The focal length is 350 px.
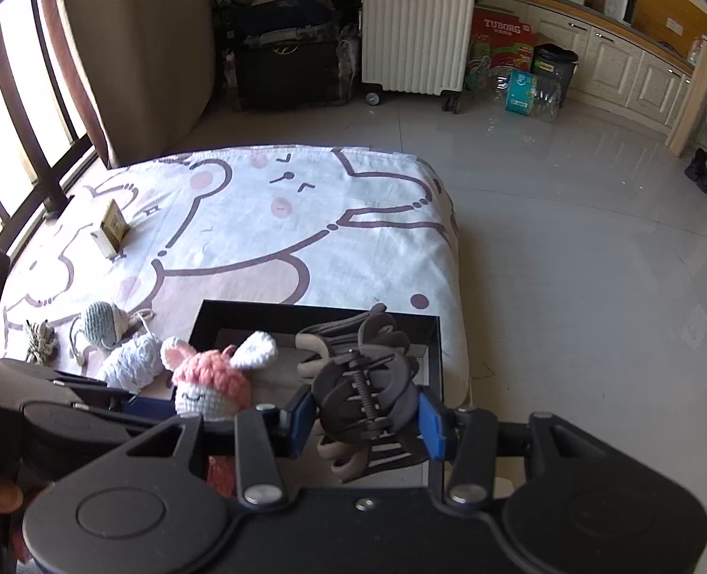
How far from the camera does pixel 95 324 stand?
0.29 m

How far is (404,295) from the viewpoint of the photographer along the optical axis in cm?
36.7

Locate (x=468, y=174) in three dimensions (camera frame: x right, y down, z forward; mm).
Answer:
(281, -284, 811)

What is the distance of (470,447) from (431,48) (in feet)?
3.87

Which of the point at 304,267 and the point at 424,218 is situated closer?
the point at 304,267

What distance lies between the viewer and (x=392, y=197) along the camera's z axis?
0.47 m

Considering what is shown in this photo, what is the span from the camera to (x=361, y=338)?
0.15 m

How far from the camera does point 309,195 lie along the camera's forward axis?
1.569 ft

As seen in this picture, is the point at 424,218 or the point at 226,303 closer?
the point at 226,303

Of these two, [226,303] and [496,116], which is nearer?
[226,303]

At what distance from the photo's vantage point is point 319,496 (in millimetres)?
55

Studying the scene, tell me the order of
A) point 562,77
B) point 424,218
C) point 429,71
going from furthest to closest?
1. point 562,77
2. point 429,71
3. point 424,218

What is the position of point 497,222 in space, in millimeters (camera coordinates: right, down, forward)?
(304, -140, 694)

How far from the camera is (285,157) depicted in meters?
0.54

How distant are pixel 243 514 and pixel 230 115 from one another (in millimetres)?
1264

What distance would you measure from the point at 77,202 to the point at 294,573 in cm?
78.0

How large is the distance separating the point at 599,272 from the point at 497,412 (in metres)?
0.42

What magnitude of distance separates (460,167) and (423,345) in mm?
677

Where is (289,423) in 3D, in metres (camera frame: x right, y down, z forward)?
(-0.020, 0.041, 0.099)

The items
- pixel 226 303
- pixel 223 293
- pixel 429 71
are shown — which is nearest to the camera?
pixel 226 303

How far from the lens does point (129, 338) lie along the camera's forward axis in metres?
0.33

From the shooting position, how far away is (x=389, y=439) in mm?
127

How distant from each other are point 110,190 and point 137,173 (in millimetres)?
64
